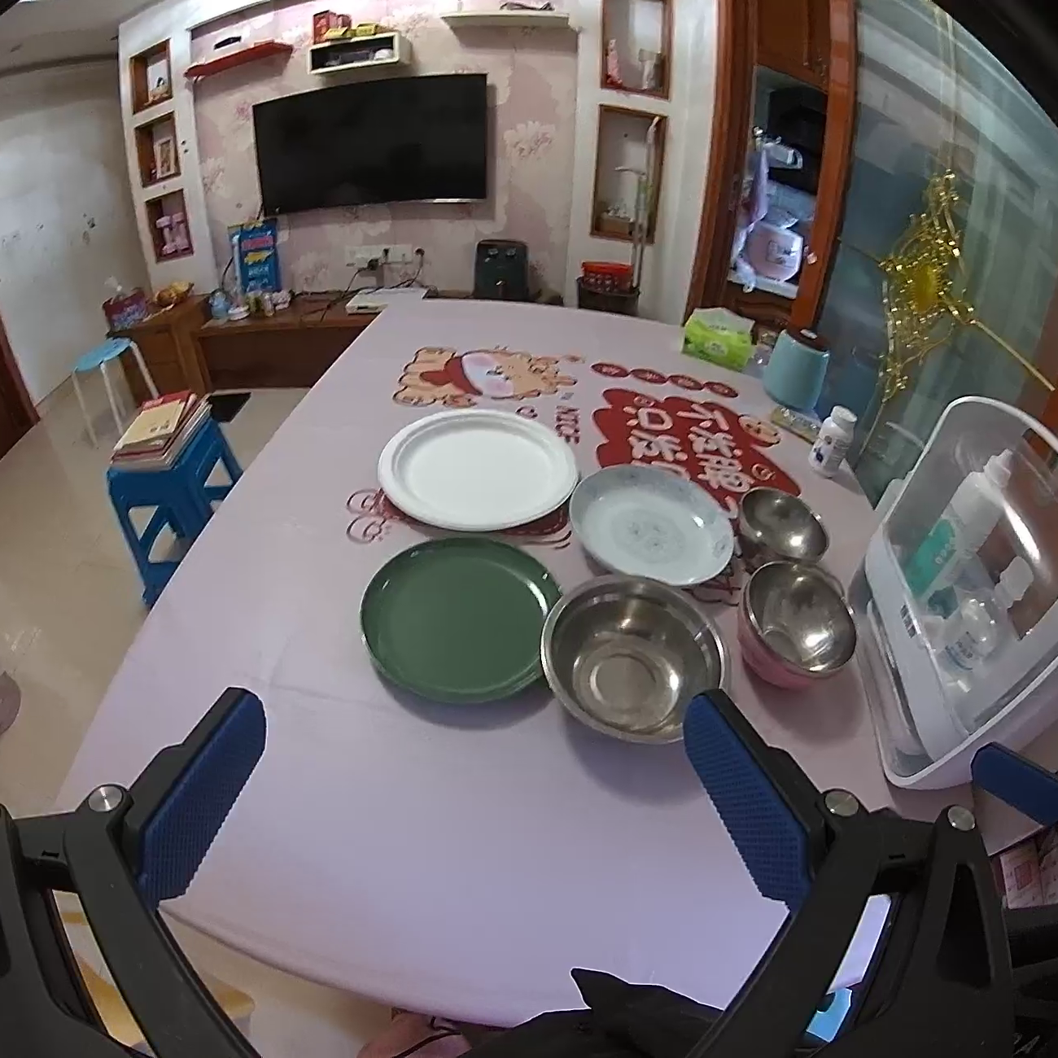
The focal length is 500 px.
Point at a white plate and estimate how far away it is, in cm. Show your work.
Pixel: (469, 472)
Opposite edges: (378, 470), (577, 470)
Size in the image = 577 - 378 = 199 px
Actual size ≈ 23.3 cm
Distance from the camera = focal length * actual size / size in the image = 500 * 23.3 / 199 = 58.5 cm
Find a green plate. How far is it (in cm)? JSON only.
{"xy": [452, 615], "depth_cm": 44.1}
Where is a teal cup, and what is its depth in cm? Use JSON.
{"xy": [795, 373], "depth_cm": 69.2}
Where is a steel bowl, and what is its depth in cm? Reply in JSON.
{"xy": [795, 618], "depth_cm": 38.3}
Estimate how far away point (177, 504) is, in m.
1.146
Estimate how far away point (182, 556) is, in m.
1.478
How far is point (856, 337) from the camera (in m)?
0.627
